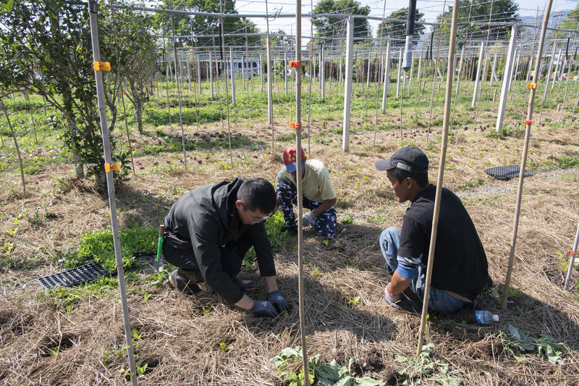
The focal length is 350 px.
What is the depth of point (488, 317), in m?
2.33
